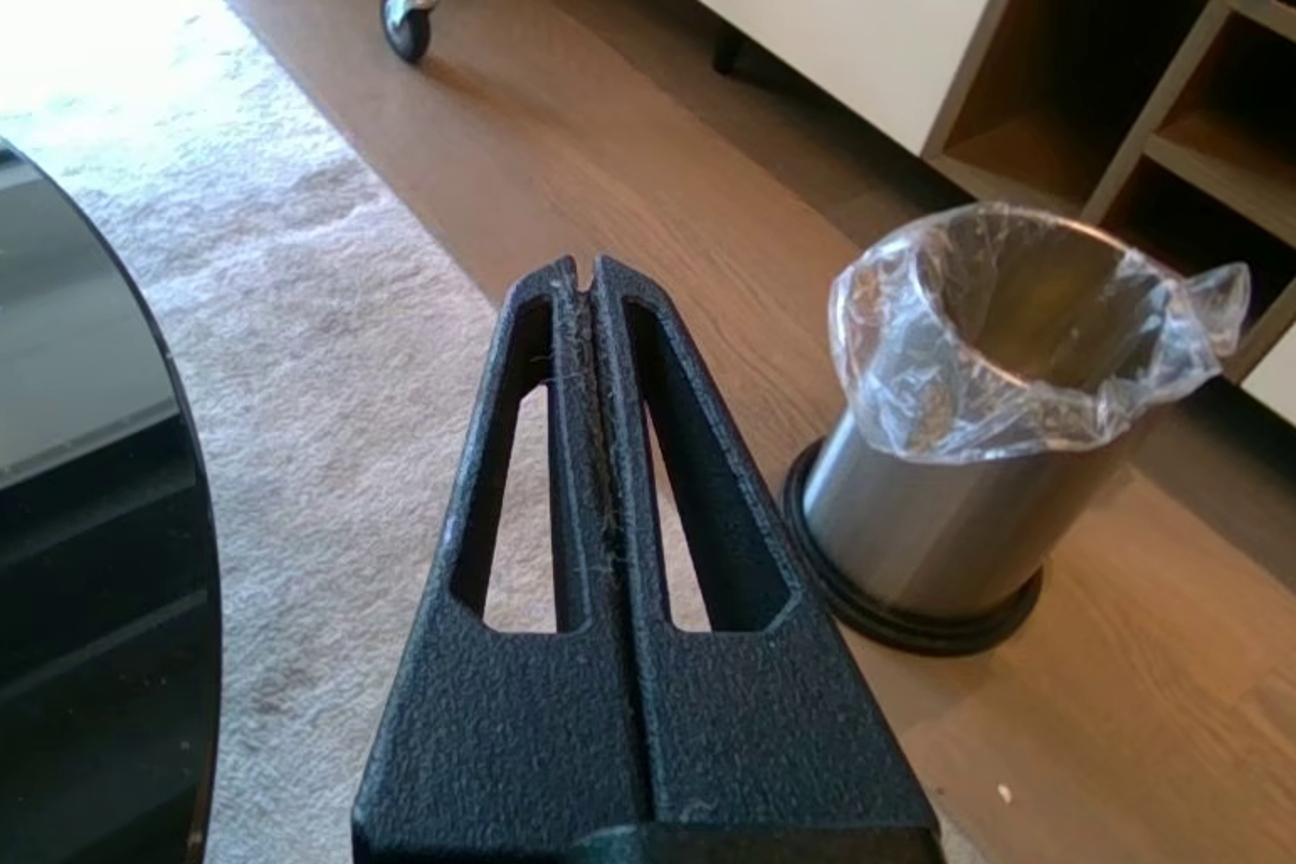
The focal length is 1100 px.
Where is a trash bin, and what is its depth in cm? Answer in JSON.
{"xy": [1022, 331], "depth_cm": 86.8}
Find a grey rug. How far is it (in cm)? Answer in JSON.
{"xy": [321, 310], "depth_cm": 114.0}
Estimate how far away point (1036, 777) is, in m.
0.852
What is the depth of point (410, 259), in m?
1.204
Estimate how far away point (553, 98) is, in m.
1.447
